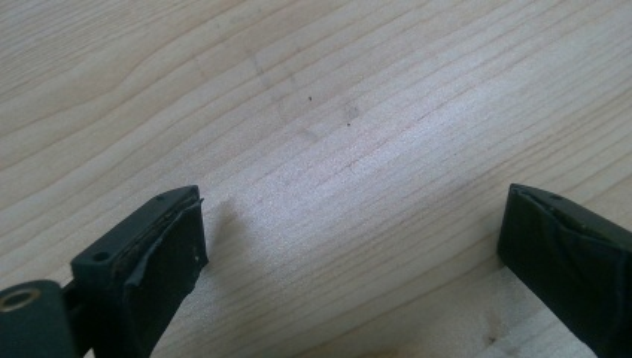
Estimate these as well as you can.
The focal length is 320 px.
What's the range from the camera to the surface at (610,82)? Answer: Approx. 10.8 cm.
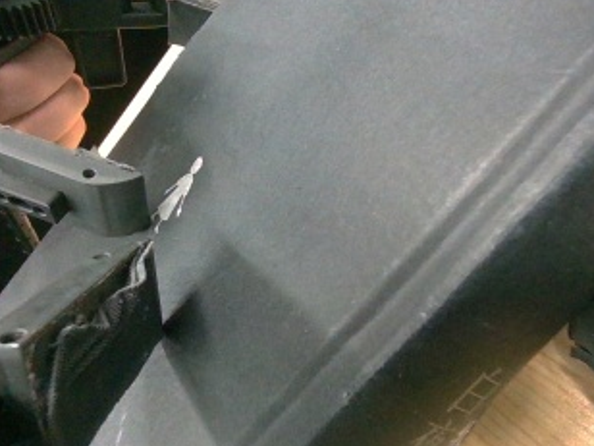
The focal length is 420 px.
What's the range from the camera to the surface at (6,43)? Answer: Approx. 15.4 cm.
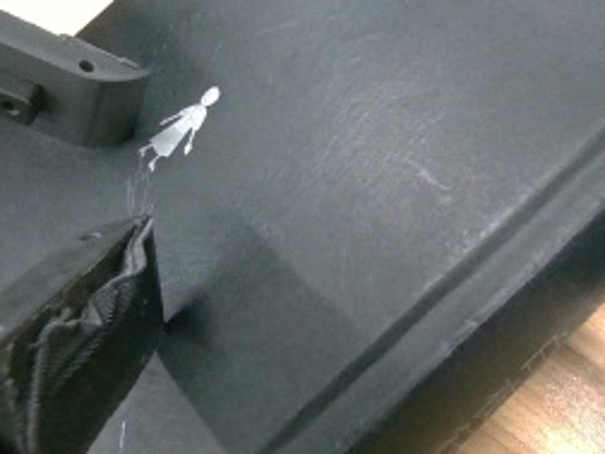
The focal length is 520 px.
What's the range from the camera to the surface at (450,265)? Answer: Approx. 7.6 cm.
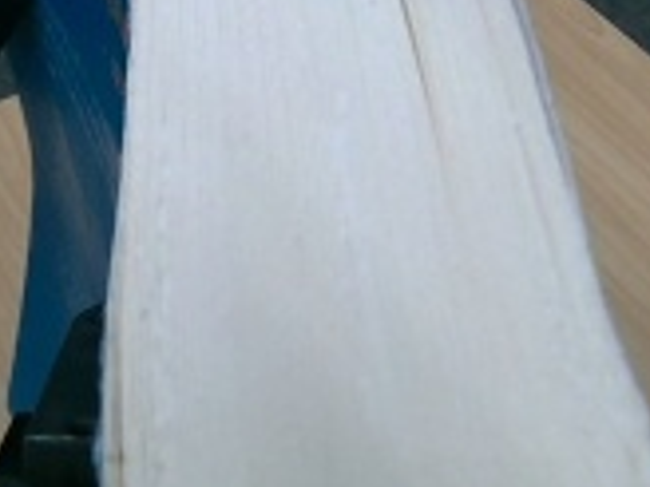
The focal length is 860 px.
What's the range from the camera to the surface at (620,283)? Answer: Approx. 44.5 cm.
